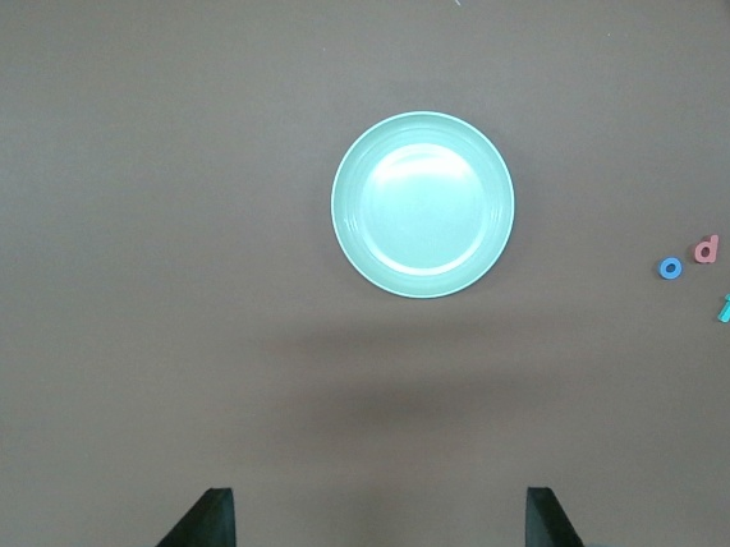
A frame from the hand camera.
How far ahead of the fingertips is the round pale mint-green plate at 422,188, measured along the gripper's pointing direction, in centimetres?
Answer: 40.2 centimetres or so.
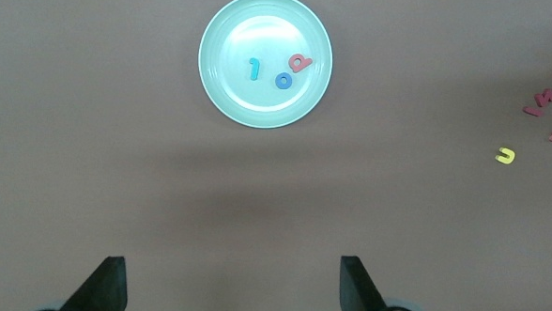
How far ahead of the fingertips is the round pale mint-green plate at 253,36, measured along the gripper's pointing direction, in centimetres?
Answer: 40.3 centimetres or so.
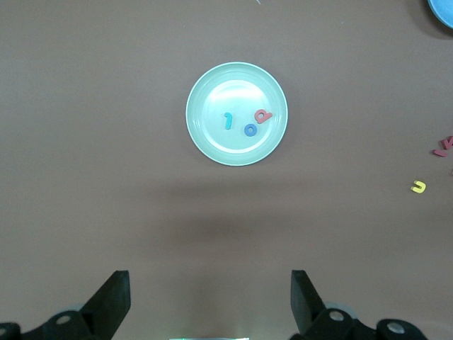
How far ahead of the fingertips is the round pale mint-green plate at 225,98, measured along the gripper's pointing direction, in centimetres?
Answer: 39.8 centimetres or so.
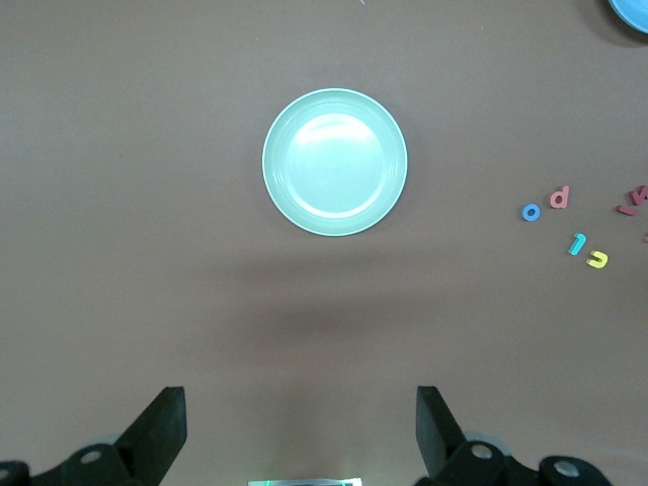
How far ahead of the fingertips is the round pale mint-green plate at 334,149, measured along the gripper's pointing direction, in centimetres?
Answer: 40.2 centimetres or so.
